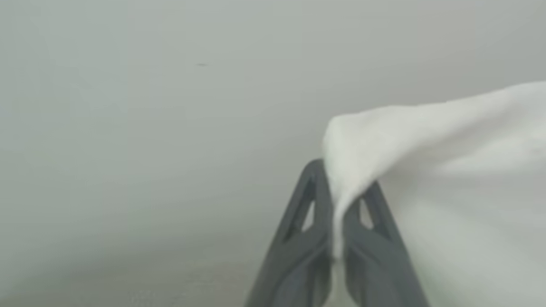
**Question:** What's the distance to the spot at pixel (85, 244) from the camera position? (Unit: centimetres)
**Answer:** About 67.2 cm.

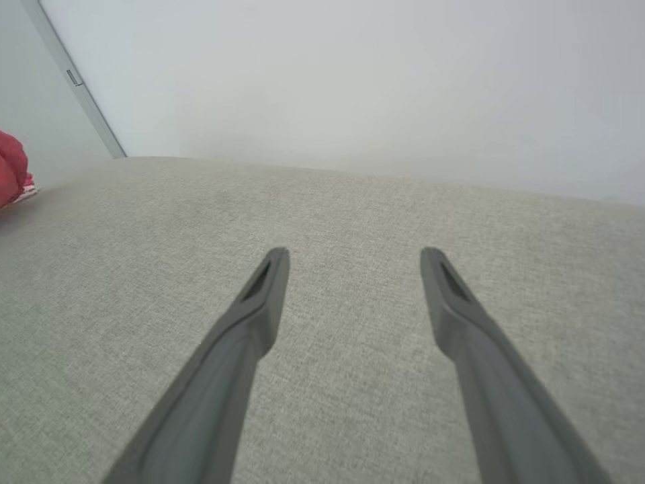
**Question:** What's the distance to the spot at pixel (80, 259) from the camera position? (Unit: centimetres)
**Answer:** About 29.5 cm.

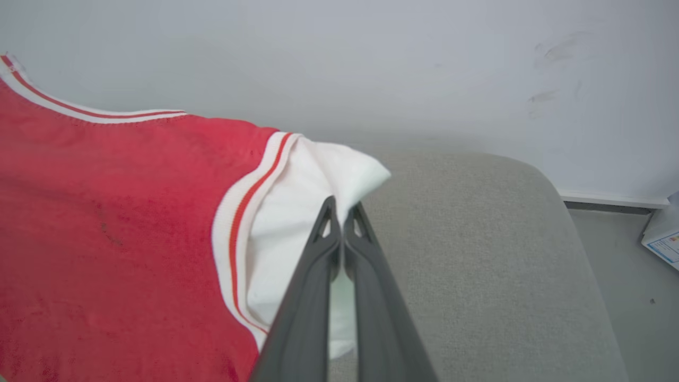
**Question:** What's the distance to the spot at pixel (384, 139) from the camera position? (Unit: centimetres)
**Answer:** About 59.5 cm.

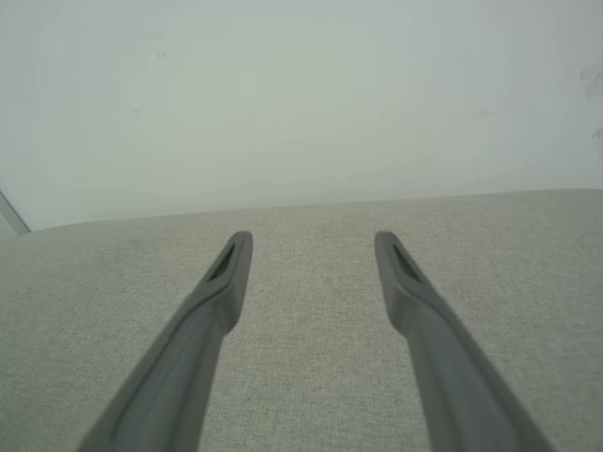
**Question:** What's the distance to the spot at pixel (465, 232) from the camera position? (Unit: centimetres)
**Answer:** About 32.8 cm.

